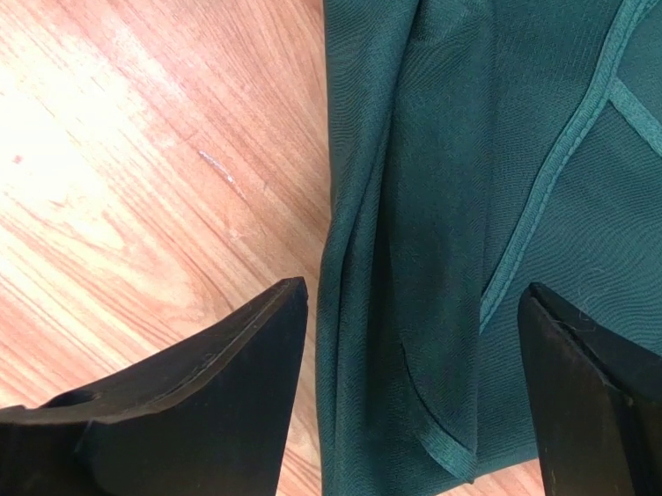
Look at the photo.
Depth estimate for the spot at pixel (x=47, y=69), please. Round it. Tell me briefly.
About 16 cm.
Depth estimate for the spot at pixel (x=653, y=218), please. Round it. Tell me briefly.
About 19 cm.
Depth estimate for the spot at pixel (x=292, y=347), please. Round it. Tell me briefly.
About 14 cm.
Depth estimate for the spot at pixel (x=639, y=333), please. Round it. Tell me briefly.
About 20 cm.
Depth estimate for the spot at pixel (x=29, y=267), please. Round it. Tell me briefly.
About 17 cm.
Depth estimate for the spot at pixel (x=651, y=226), please. Round it. Tell me briefly.
About 19 cm.
What's the camera's distance to the spot at pixel (x=614, y=399)? Round it. Tell me briefly.
Around 7 cm.
How far is the spot at pixel (x=614, y=399) from the spot at pixel (x=639, y=333)? Round it. Answer in a sentence.
That's roughly 15 cm.
